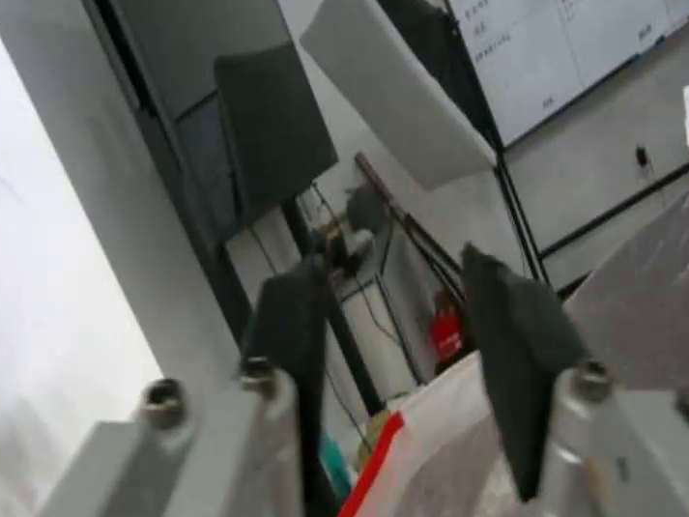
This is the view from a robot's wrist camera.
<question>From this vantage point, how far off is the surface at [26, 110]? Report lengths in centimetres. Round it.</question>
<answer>It's about 75 cm away.</answer>
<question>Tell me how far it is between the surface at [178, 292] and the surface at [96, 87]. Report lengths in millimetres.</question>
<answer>~324 mm</answer>
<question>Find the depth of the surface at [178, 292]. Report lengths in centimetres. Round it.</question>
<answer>92 cm from the camera.</answer>
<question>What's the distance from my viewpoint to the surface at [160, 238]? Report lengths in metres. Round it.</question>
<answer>The depth is 0.92 m.</answer>
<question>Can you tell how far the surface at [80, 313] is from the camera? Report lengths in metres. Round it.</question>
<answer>Estimated at 0.81 m.</answer>
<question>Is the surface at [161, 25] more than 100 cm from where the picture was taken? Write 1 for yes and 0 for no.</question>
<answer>0</answer>
